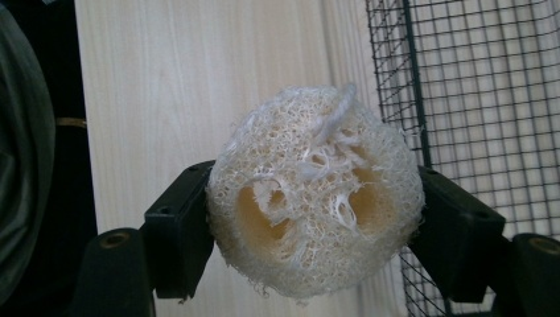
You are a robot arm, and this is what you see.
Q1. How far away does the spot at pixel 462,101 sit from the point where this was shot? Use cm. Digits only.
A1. 22.9

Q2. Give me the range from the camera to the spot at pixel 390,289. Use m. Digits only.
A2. 0.229

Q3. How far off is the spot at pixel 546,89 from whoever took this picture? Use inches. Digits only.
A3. 8.9

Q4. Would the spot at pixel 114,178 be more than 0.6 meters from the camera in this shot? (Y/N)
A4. N.

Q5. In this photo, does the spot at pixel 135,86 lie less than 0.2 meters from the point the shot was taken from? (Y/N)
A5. N.

